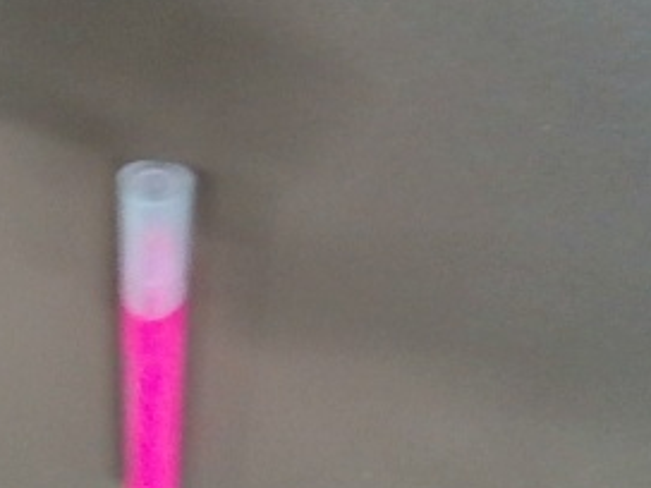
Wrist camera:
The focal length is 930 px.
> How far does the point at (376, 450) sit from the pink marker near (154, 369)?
~6.9cm
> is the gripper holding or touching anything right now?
no gripper is visible in the photo, so i can't see it holding or touching anything.
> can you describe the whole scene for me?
a slim, bright pink object with a pale, see-through end comes in from the bottom edge on the left side. it's against a plain greyish-brown surface with some soft shadows. the picture is a bit blurry and nothing else stands out.
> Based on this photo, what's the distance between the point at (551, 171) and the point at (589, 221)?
~1.6cm
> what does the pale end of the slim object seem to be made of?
it looks like translucent plastic.
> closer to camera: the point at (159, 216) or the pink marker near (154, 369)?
The point at (159, 216)
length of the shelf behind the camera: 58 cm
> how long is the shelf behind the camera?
58 cm
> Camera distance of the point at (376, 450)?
~25.7cm
